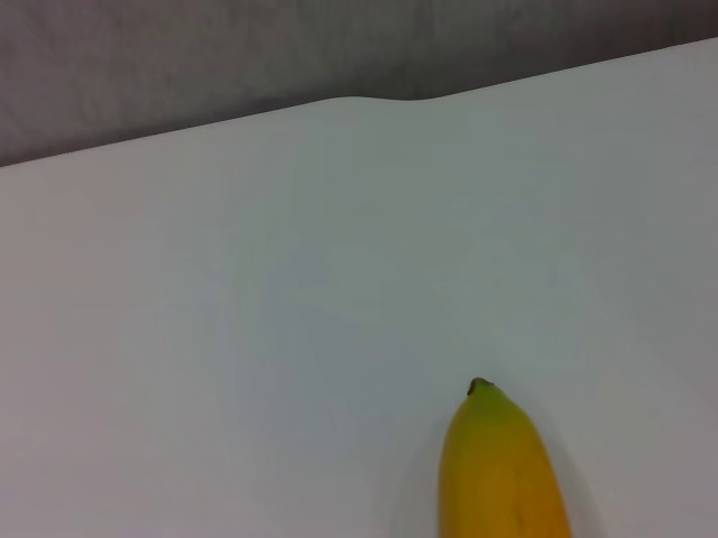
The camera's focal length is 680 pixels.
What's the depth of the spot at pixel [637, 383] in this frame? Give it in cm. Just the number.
31.3

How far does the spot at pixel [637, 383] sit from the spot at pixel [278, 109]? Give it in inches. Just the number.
10.7

